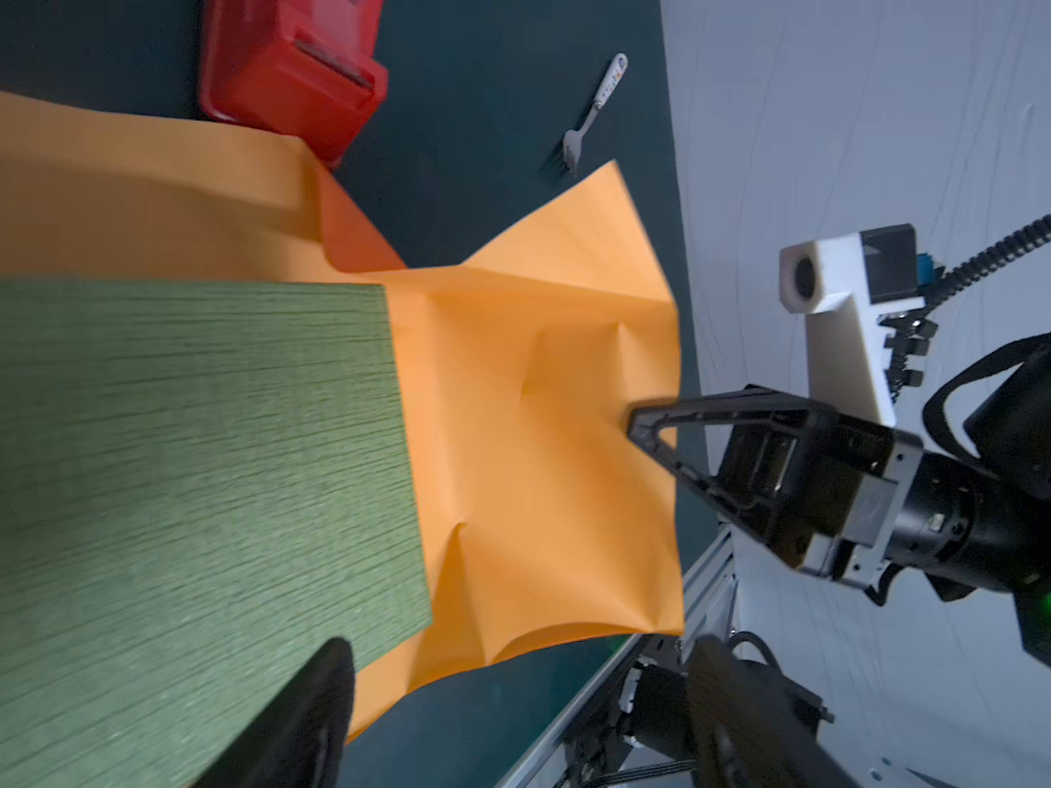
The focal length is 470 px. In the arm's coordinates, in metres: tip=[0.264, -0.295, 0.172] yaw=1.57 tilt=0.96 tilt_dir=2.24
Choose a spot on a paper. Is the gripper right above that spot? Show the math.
Paper: pixel (9, 186)
Where the gripper would land: (310, 582)
Error right in the image ≈ -0.072 m
Error up in the image ≈ 0.125 m
Image right, in the arm's axes = (cos(yaw), sin(yaw)) = (cos(1.57), sin(1.57)) = (0.001, 1.000)
Image up, in the arm's axes = (-sin(yaw), cos(yaw)) = (-1.000, 0.001)
Move = error right * image right + error up * image up = -0.072 * (0.001, 1.000) + 0.125 * (-1.000, 0.001) = (-0.125, -0.072) m
Goal = tip + move = (0.264, -0.295) + (-0.125, -0.072) = (0.139, -0.367) m
Length of the move = sqrt((-0.125)^2 + (-0.072)^2) = 0.144 m
Lined up (within 0.02 m)? 0.144 >= 0.02, so no
